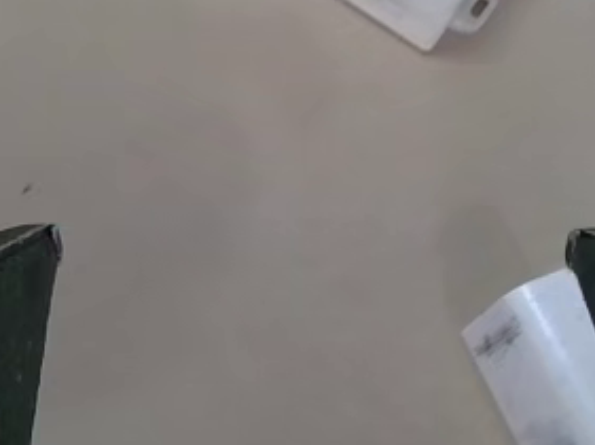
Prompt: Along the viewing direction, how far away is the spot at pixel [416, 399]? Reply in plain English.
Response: Estimated at 22.6 centimeters.

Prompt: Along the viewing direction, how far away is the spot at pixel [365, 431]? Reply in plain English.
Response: Estimated at 21.8 centimeters.

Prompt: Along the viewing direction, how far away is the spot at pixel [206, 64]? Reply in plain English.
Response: Estimated at 25.6 centimeters.

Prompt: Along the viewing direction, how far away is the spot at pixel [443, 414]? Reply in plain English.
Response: Estimated at 22.6 centimeters.

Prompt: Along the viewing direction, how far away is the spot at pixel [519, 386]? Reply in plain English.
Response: Estimated at 21.7 centimeters.

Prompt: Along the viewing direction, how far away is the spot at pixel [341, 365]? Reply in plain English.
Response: Estimated at 22.4 centimeters.

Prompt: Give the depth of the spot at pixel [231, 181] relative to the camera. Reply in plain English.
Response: About 24.0 centimeters from the camera.

